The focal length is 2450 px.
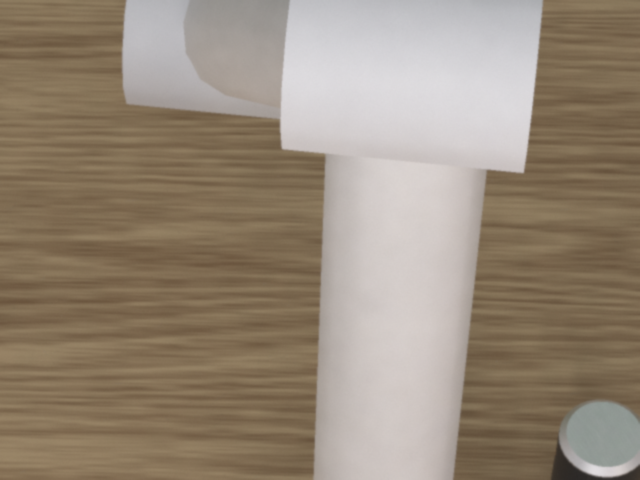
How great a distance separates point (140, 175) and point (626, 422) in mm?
437

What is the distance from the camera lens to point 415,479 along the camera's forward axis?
1206mm

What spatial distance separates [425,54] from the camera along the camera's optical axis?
0.987 m

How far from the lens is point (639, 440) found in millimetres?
1443

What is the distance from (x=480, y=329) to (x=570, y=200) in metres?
0.128

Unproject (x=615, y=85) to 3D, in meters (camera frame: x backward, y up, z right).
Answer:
(-1.772, 0.112, 0.214)

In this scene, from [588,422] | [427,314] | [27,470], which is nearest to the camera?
[427,314]

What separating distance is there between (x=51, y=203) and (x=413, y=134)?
2.413 ft

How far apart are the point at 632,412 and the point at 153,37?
0.393 meters

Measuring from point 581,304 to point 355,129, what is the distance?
0.680m

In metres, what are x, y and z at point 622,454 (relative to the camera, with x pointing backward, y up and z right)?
(-1.437, -0.126, 0.178)

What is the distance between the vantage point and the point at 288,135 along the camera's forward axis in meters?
1.016

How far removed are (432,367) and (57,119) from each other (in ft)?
2.187

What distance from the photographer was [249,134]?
174.2 centimetres

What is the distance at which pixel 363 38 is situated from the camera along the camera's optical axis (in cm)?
98.9

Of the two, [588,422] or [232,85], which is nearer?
[232,85]

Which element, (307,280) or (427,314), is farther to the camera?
(307,280)

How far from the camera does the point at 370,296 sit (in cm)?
110.3

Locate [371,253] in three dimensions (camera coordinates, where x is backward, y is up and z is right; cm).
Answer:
(-108.1, -0.6, 2.3)

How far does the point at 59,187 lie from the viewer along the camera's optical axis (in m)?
1.713

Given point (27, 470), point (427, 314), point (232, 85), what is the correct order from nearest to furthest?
point (427, 314) → point (232, 85) → point (27, 470)

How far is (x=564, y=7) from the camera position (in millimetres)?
1815

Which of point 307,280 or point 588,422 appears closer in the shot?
point 588,422
